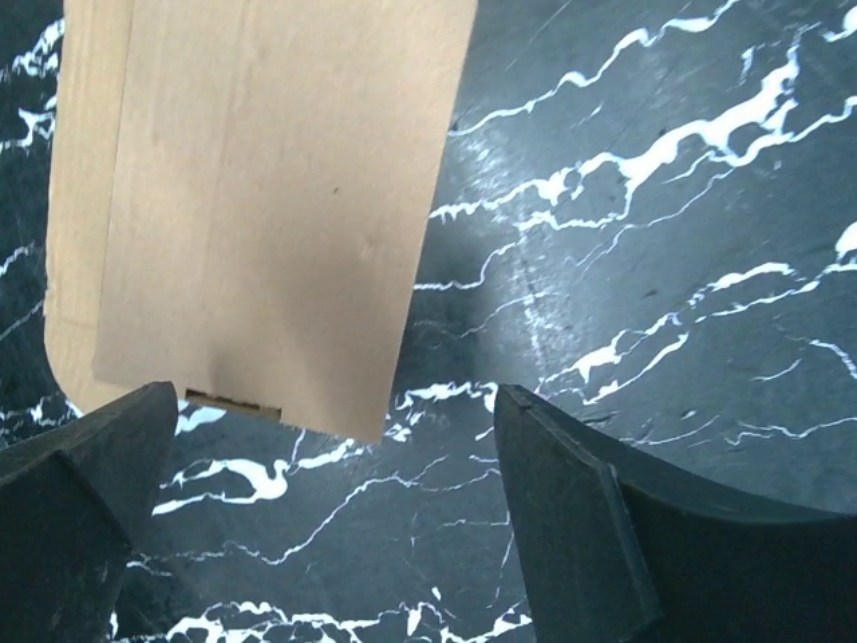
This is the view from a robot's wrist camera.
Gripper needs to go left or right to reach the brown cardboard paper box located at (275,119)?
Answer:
Left.
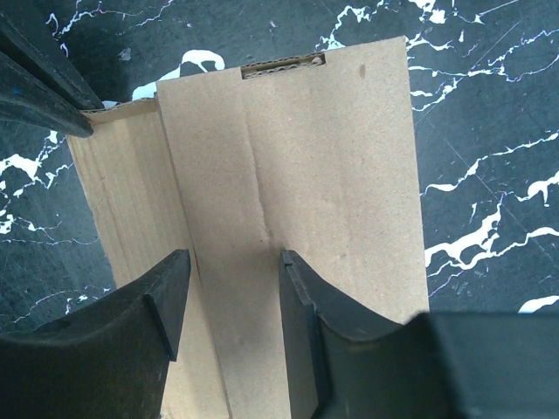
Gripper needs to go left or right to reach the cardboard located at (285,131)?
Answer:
Right.
